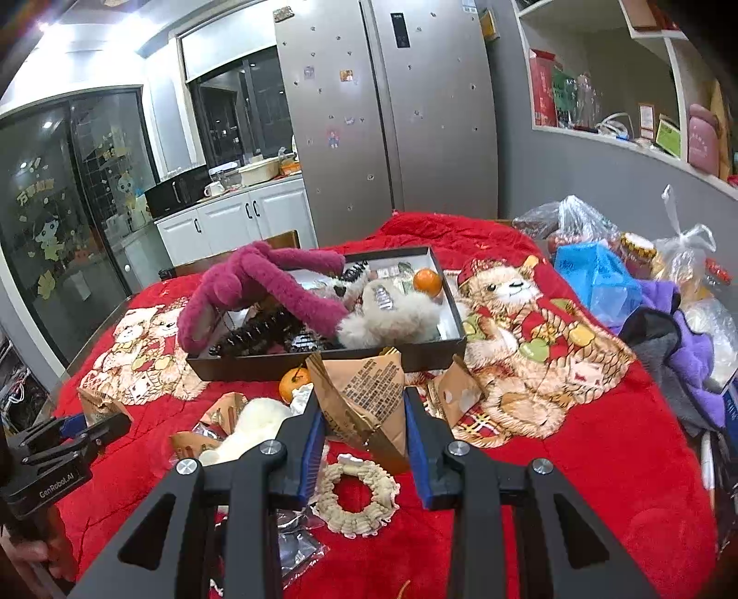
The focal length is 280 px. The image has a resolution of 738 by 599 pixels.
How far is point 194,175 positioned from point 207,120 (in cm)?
58.8

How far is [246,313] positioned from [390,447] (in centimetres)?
35.0

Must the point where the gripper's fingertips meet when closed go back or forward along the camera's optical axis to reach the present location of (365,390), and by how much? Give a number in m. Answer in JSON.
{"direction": "back", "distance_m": 0.027}

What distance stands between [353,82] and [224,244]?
1.382 meters

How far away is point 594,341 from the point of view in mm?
231

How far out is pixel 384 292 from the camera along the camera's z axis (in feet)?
0.977

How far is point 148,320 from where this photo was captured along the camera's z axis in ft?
1.474

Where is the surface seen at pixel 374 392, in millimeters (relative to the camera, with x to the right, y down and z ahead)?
(4, 28, 103)

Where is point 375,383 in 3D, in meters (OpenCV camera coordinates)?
(0.005, 0.025, 0.106)

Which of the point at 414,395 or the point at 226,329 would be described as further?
the point at 226,329

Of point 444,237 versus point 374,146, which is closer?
point 444,237

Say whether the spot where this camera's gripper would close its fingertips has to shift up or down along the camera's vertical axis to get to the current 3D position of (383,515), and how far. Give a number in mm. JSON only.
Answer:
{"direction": "down", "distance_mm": 99}

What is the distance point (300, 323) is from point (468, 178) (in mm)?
1127

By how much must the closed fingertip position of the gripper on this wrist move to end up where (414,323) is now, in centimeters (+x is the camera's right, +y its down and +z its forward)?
(4.0, -3.2, 9.8)

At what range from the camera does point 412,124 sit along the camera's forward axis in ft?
3.183

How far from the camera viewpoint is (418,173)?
3.632 ft

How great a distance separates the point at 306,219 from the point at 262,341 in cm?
153.6

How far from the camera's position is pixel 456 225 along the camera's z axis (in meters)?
0.512

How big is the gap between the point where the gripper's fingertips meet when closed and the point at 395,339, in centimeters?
13.5

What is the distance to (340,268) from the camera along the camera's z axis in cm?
37.5

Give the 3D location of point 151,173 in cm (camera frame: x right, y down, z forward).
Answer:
(-177.3, -120.9, 164.4)

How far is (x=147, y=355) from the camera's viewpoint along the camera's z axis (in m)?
0.360

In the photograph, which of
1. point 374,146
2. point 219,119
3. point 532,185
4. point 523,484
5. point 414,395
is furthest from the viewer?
point 219,119

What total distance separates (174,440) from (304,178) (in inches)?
47.87

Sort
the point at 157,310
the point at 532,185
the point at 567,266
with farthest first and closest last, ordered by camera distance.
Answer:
the point at 532,185, the point at 157,310, the point at 567,266

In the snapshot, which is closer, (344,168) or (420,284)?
(420,284)

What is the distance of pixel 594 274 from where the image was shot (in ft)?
0.851
